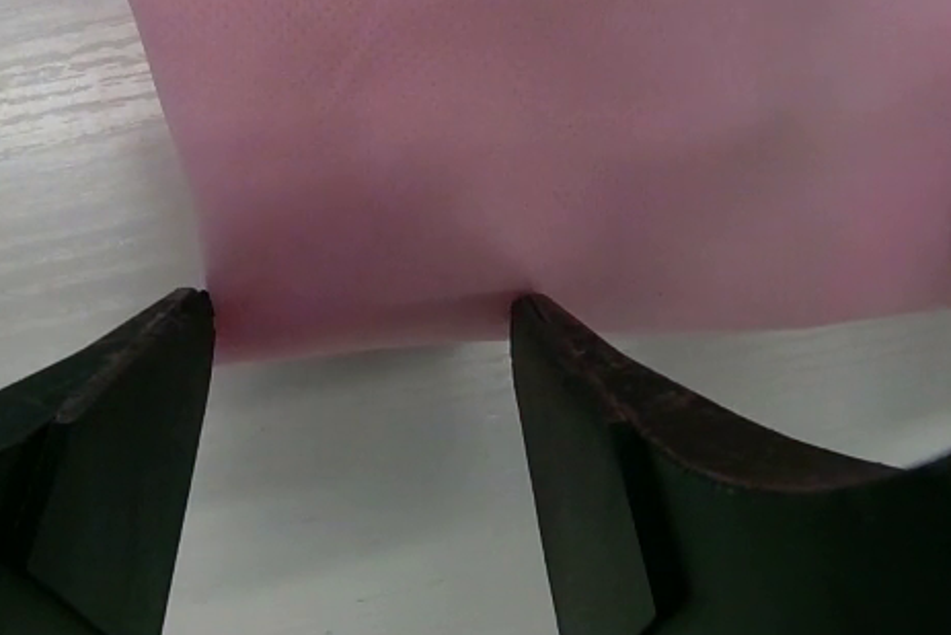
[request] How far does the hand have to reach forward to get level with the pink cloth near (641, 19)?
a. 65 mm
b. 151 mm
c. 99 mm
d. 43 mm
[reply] d. 43 mm
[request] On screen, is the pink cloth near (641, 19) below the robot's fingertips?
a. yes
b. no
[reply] b. no
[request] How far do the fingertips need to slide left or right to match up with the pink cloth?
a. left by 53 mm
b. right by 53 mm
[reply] b. right by 53 mm
